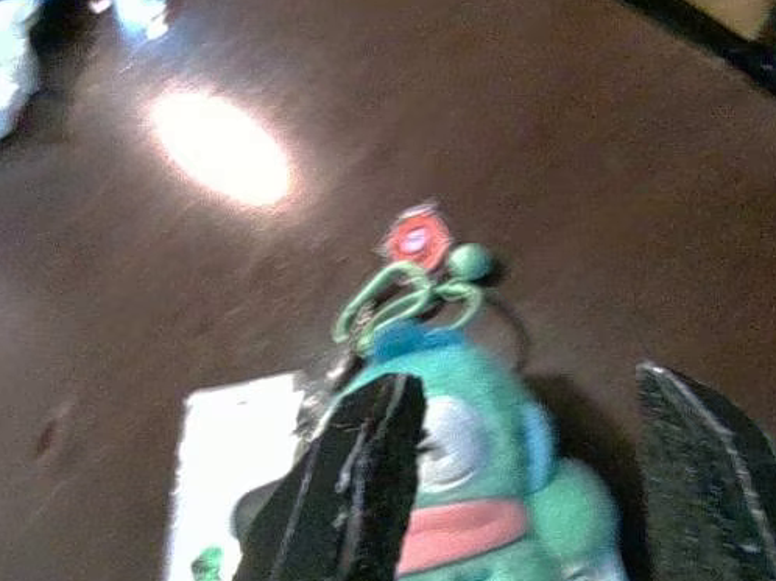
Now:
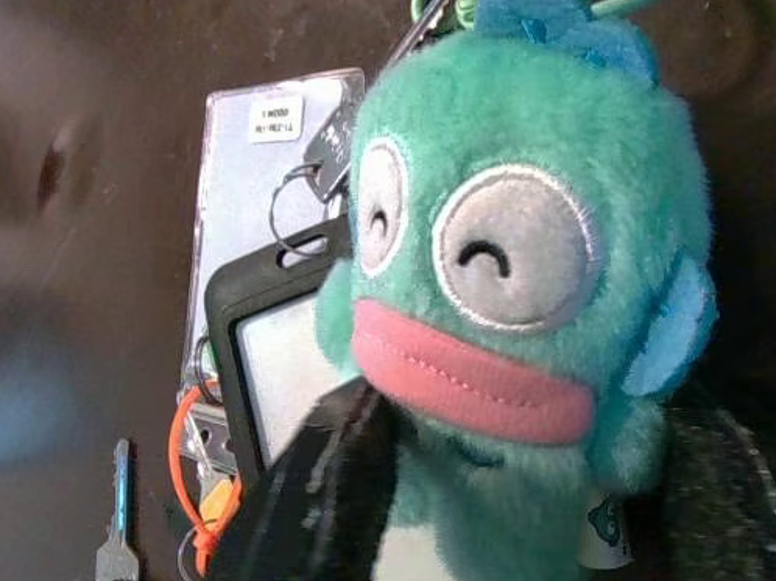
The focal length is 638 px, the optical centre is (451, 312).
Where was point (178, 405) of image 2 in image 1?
out of view
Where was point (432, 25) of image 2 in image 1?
[346, 352]
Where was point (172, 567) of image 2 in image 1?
out of view
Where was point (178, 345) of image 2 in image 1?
[148, 577]
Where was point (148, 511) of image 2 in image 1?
out of view
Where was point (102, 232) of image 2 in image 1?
[88, 488]
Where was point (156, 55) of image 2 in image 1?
[152, 357]
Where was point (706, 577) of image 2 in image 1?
on the gripper
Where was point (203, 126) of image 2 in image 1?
[184, 409]
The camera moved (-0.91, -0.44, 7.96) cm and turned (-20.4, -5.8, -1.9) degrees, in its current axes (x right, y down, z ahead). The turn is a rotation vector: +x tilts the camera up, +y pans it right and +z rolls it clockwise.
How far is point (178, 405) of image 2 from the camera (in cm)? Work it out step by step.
Same point in image 1: out of view, so can't triangulate
Depth ≈ 18.2 cm
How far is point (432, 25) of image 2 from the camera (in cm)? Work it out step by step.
Same point in image 1: (346, 352)
Lens distortion: small
Corrected for the turn = (346, 352) rotated by (20.4, 5.8, 1.9) degrees = (412, 117)
Disparity in y = 117 - 25 = 92 px
Pixels from centre = 117 - 312 = -195 px
Depth = (focal length · move down - pixels from centre · move ahead) / disparity = (638 · (-0.44) - (-195) · 7.96) / 92 = (-280.72 - (-1552.2)) / 92 = 1271.48 / 92 = 13.8 cm
